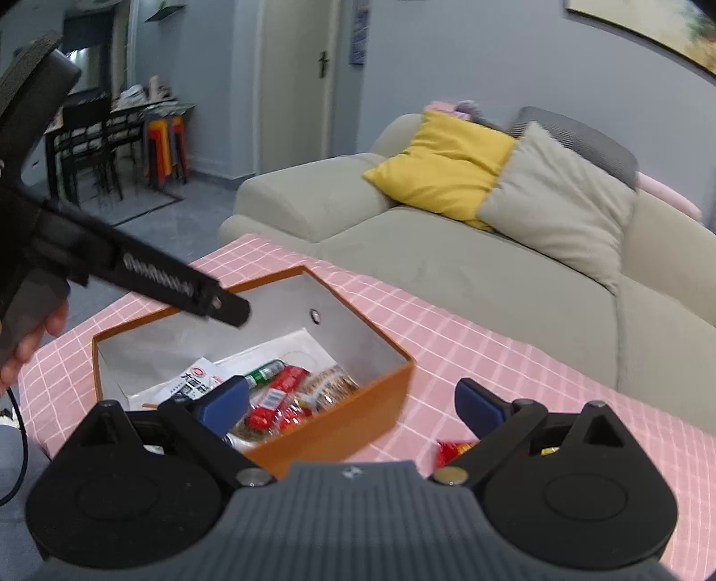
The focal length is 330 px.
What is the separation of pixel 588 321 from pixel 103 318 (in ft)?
3.17

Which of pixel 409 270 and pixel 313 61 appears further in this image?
pixel 313 61

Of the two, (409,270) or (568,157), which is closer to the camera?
(409,270)

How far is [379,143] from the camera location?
1.24 m

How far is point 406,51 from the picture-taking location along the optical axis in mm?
1173

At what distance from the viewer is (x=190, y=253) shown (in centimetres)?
147.7

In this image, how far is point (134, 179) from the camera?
8.080ft

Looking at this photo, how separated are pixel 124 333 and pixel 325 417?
25.4 centimetres

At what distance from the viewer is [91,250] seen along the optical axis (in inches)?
3.39

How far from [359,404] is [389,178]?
831 millimetres

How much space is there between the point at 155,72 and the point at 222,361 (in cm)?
325.2

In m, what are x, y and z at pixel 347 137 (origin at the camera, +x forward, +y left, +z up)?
(2.675, 0.051, 1.426)

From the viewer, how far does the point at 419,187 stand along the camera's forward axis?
930 millimetres

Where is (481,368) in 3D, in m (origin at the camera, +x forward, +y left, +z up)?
(0.474, -0.194, -0.101)

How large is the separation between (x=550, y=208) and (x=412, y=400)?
2.241ft

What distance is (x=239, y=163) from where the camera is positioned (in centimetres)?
216.8

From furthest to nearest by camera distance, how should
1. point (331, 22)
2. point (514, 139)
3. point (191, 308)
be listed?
1. point (331, 22)
2. point (514, 139)
3. point (191, 308)

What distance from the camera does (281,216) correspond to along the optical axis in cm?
82.0

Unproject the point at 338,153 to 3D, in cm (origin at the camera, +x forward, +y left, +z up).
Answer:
(281.5, 13.8, 133.1)

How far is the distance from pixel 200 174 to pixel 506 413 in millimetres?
2823

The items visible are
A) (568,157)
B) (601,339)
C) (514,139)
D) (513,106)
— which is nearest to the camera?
(601,339)

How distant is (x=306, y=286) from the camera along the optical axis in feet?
1.51

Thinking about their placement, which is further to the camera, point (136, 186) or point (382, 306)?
point (136, 186)
